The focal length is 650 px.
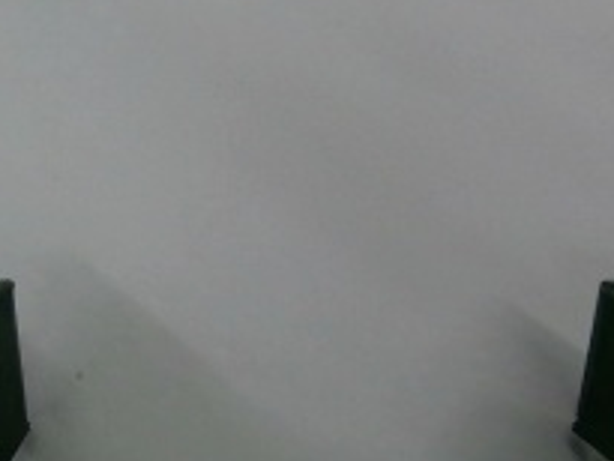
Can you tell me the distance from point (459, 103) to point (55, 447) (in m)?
0.094

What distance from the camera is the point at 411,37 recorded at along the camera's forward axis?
0.438 feet

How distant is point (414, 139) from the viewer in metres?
0.124

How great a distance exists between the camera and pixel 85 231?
11.1cm

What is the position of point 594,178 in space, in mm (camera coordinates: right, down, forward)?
(51, -9, 123)

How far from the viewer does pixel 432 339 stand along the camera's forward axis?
0.354 feet

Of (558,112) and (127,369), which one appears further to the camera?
(558,112)

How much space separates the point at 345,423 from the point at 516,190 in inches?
2.06

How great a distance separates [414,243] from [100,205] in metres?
0.056

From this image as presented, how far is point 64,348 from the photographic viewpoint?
4.04 inches

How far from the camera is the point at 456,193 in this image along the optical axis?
120 mm

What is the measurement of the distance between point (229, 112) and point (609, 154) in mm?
70

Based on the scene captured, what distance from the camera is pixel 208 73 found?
0.416 ft

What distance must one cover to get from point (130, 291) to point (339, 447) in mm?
43

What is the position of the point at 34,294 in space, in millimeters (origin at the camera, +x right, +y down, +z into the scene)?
(-46, 11, 106)

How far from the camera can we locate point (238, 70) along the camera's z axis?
0.419 feet

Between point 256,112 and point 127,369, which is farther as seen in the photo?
point 256,112

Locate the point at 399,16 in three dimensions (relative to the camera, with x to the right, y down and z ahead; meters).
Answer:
(0.018, -0.043, 0.136)

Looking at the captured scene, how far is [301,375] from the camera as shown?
0.104 m

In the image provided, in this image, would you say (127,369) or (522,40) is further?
(522,40)
